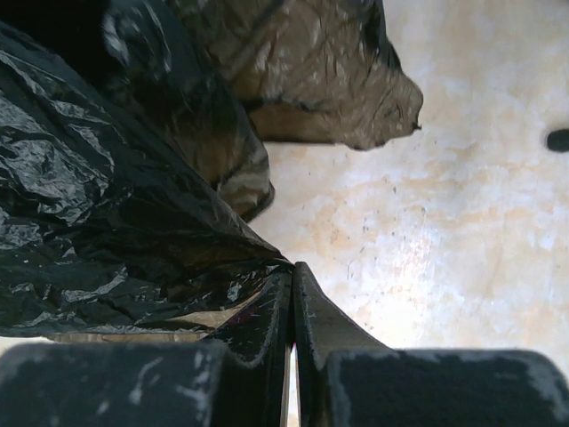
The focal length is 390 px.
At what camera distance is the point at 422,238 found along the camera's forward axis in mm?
320

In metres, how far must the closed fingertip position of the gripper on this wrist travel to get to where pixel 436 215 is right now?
0.21

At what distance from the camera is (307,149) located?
1.091 feet

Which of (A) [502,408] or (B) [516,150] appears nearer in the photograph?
(A) [502,408]

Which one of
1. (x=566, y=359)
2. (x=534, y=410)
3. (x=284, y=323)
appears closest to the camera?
(x=534, y=410)

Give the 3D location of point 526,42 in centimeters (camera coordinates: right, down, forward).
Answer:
(20.6, -14.5, 31.3)

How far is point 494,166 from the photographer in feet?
1.03

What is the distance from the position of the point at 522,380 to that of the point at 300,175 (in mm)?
306

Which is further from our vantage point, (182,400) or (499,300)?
(499,300)

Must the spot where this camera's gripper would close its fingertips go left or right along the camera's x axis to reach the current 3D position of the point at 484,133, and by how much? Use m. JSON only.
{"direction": "right", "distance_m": 0.166}

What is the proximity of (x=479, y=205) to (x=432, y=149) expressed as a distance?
0.202 feet

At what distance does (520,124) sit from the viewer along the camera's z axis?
0.31m

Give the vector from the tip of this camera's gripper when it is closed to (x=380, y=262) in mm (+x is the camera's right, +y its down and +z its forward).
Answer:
(78, 20, 175)

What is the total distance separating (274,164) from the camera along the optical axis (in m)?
0.34

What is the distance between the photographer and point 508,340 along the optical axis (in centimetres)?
31.1

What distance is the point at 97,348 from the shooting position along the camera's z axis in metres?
0.03

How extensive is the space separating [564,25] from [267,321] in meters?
0.38

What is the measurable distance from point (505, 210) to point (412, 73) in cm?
14.1

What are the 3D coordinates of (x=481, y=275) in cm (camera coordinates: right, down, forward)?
(16.6, 5.2, 31.4)

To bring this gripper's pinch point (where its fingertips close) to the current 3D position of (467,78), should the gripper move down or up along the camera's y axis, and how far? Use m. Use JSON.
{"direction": "up", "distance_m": 0.136}

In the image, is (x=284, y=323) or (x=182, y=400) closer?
(x=182, y=400)

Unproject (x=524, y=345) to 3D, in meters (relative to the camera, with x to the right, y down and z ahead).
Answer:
(0.202, 0.111, 0.309)

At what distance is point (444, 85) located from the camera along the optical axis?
0.32 meters

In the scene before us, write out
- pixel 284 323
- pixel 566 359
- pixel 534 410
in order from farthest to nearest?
pixel 566 359 → pixel 284 323 → pixel 534 410

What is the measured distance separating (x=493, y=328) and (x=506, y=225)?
0.287 ft

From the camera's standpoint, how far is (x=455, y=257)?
12.48 inches

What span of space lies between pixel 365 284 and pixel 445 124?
0.15 meters
